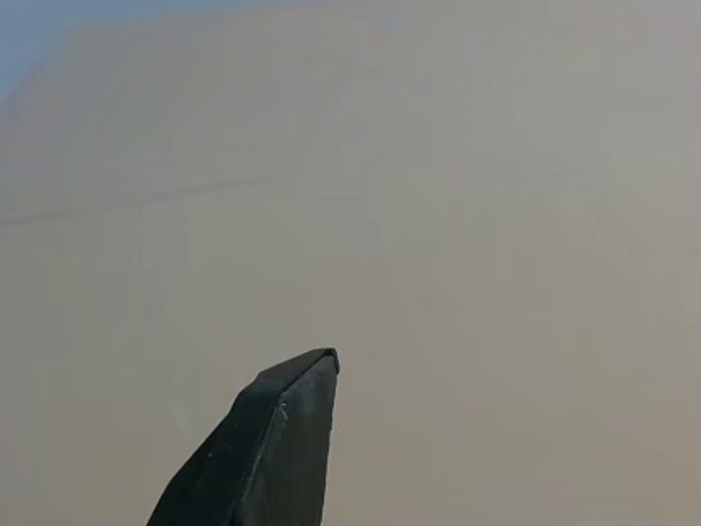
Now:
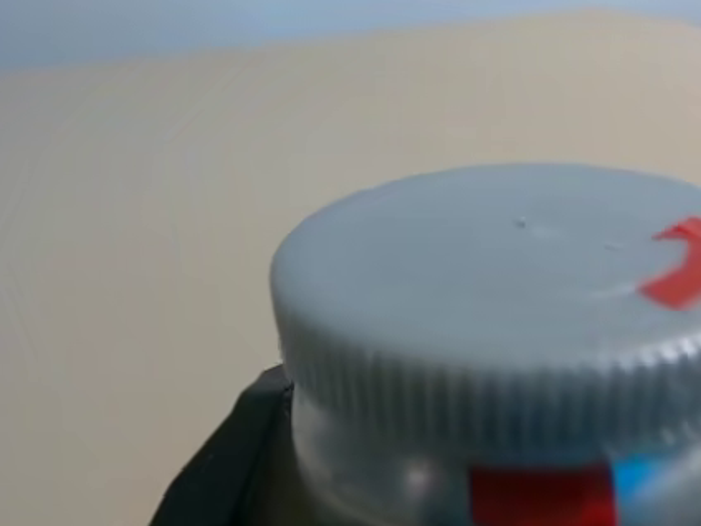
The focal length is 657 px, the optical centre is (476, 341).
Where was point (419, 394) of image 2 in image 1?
out of view
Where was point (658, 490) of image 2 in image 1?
out of view
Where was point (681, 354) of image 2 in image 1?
out of view
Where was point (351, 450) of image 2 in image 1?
out of view
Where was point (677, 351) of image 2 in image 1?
out of view
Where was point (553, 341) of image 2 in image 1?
out of view
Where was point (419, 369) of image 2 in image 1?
out of view
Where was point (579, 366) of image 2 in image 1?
out of view
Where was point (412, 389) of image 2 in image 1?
out of view
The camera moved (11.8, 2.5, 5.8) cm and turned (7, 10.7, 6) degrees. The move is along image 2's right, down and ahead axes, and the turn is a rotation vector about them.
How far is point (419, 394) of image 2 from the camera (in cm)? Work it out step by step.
Same point in image 1: out of view, so can't triangulate
Depth by eye ≈ 6.7 cm
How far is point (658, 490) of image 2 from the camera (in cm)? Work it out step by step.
Same point in image 1: out of view, so can't triangulate
Depth by eye ≈ 7.2 cm
